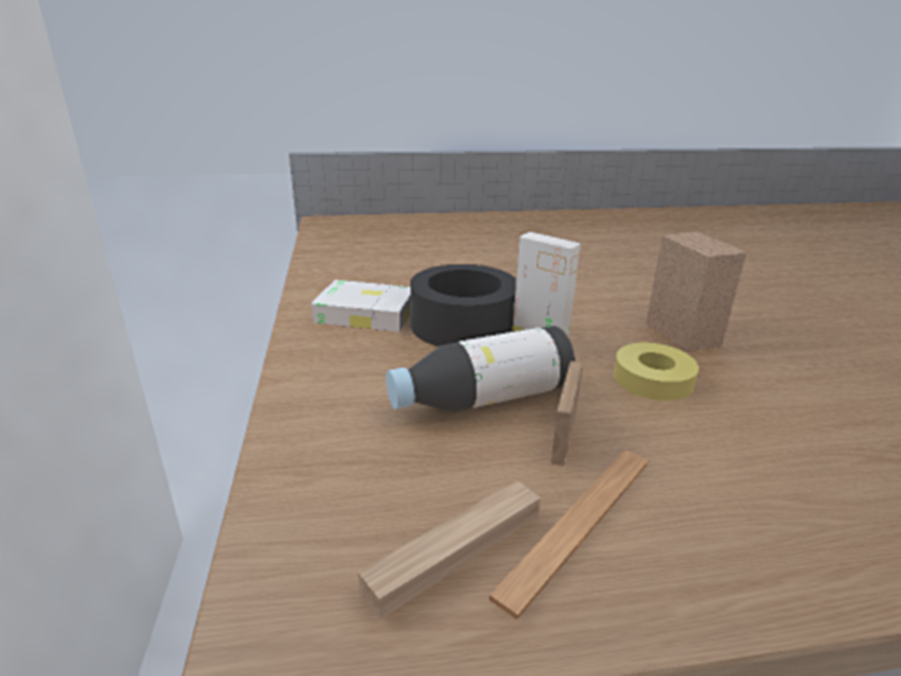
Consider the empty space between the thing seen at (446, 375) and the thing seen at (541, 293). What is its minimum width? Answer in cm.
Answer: 3.0 centimetres.
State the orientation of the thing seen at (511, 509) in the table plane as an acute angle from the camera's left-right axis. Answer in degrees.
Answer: 39°.
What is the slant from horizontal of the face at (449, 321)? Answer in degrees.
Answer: 90°.
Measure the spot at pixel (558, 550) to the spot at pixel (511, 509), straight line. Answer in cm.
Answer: 3.5 centimetres.
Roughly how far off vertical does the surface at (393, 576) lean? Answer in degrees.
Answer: 89°.
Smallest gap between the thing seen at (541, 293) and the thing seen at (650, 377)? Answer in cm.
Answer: 5.1 centimetres.
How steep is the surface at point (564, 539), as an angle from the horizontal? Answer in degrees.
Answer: 1°.
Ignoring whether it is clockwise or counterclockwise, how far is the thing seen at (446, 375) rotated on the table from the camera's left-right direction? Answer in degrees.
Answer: 22°.
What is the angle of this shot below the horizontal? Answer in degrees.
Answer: 27°.
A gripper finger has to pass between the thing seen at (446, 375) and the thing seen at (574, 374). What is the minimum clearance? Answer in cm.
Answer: 1.2 centimetres.
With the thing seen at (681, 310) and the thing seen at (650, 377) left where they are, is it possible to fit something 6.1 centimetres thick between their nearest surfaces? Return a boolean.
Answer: False
